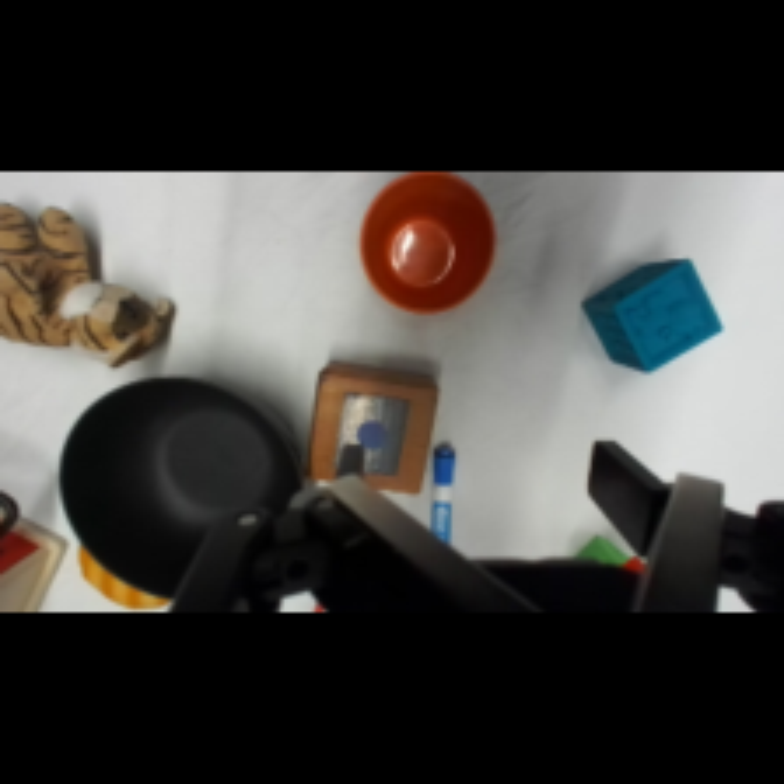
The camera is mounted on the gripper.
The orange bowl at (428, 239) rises 0.074 meters from the tabletop.
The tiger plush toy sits 0.294 meters from the camera.
